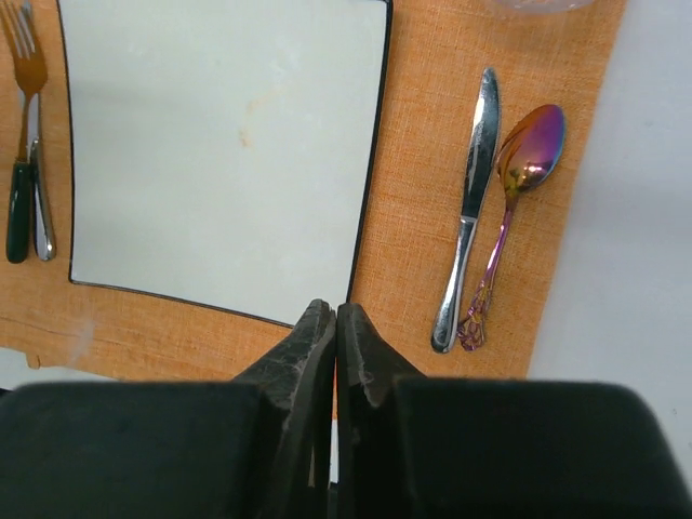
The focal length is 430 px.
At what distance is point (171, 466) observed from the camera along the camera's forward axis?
2.9 cm

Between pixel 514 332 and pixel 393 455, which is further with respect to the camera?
pixel 514 332

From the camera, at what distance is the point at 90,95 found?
0.30 metres

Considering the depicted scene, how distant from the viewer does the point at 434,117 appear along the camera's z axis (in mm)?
266

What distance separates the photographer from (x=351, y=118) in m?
0.27

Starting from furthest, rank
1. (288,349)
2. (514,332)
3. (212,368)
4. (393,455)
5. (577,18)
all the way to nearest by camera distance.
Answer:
(212,368) → (514,332) → (577,18) → (288,349) → (393,455)

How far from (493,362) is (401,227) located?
0.368 feet

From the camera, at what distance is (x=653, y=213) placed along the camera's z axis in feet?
0.85

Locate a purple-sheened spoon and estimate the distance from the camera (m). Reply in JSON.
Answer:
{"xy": [535, 146], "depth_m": 0.248}

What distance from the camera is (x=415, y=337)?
0.31 metres

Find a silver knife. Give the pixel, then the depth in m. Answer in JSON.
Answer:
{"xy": [470, 205], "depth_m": 0.274}

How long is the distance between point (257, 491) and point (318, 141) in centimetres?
26.2

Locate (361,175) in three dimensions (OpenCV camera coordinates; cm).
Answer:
(1.2, -5.3, 28.2)

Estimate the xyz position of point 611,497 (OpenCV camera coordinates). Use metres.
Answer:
(0.018, 0.016, 0.028)

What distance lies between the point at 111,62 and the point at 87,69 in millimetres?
21

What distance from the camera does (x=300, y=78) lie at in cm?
27.3

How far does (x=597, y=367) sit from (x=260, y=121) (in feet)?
0.94

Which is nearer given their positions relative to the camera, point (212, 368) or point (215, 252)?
point (215, 252)

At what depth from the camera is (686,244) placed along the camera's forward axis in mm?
262
